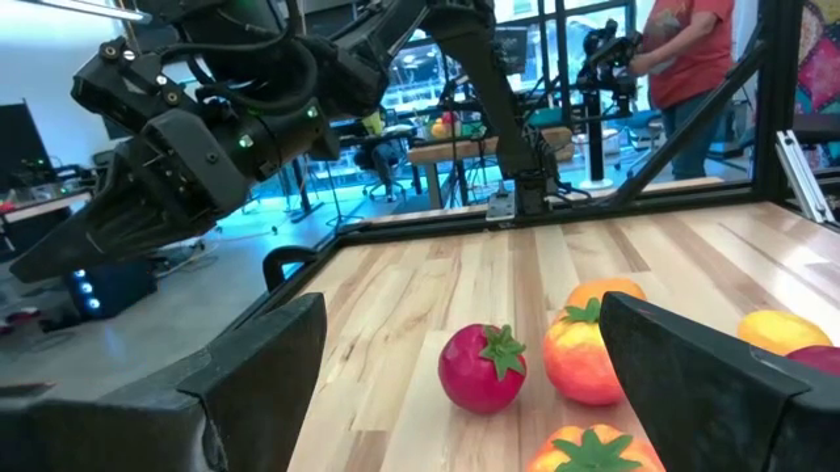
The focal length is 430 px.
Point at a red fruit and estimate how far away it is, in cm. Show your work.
Location: (482, 369)
Edge pixels: (482, 325), (482, 413)
Span in the image = 413 - 325 = 88 px
Real span ≈ 6.5 cm
Depth = focal length * real span / span in the image = 430 * 6.5 / 88 = 31.8 cm
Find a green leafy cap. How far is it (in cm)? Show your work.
Location: (503, 349)
Edge pixels: (502, 328), (502, 379)
Span in the image = 379 - 328 = 51 px
Real span ≈ 3.9 cm
Depth = focal length * real span / span in the image = 430 * 3.9 / 51 = 32.9 cm
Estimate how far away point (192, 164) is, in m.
0.214
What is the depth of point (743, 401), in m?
0.065
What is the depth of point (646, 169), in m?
0.698
